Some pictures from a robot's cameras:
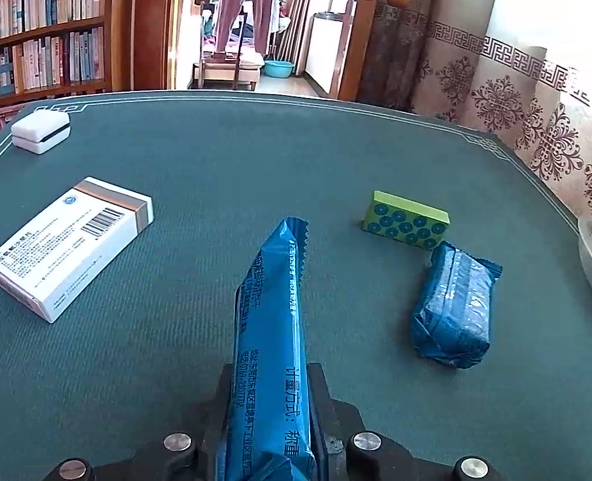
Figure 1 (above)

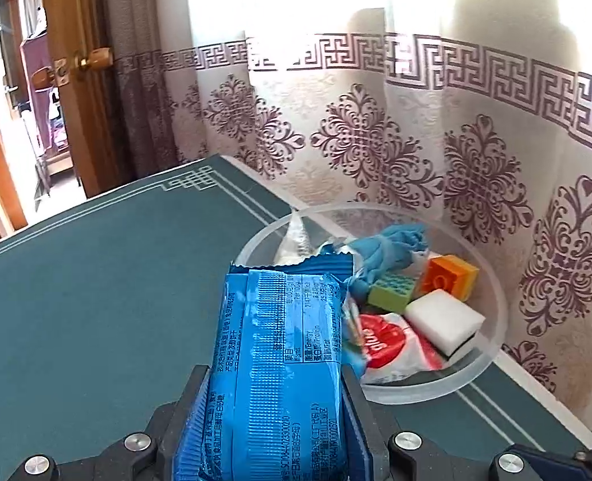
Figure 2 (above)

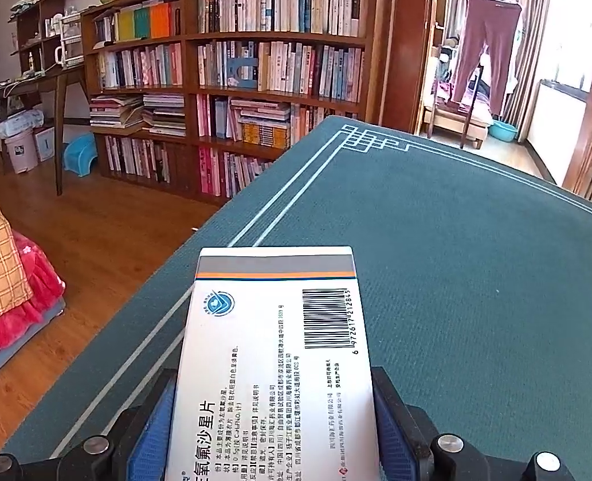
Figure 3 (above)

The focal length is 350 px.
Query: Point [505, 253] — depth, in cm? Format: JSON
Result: {"result_cm": 24.4}
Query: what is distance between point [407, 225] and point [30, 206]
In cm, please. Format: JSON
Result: {"result_cm": 227.5}
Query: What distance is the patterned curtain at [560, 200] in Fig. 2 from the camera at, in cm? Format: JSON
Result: {"result_cm": 20.7}
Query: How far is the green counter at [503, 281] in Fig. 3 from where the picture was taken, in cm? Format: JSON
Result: {"result_cm": 21.9}
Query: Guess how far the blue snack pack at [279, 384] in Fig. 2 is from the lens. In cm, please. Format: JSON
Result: {"result_cm": 10.1}
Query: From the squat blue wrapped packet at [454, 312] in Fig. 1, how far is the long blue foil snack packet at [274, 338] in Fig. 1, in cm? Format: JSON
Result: {"result_cm": 13.0}
